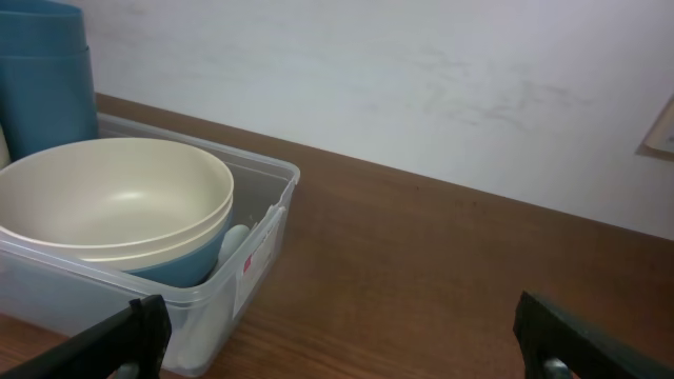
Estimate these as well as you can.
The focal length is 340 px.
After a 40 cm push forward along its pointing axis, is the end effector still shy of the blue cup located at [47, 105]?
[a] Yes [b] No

b

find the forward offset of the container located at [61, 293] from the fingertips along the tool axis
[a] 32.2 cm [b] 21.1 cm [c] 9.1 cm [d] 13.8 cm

c

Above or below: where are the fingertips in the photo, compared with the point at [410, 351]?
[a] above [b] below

a

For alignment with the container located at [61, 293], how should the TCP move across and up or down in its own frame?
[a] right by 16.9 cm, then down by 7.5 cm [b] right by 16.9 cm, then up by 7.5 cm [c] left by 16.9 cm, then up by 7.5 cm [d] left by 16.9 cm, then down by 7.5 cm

d

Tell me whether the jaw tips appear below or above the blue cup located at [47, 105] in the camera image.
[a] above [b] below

b

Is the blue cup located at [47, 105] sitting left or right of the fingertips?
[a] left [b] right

a

